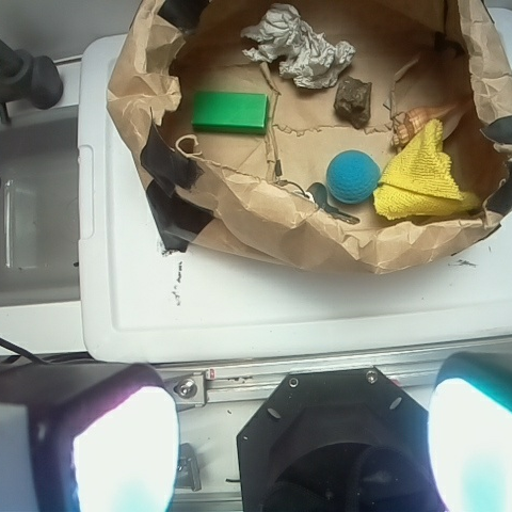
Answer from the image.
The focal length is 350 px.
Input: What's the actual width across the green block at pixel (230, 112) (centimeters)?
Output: 3.4
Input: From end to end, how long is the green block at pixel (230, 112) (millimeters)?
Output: 65
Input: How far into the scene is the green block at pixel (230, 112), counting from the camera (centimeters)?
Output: 29.4
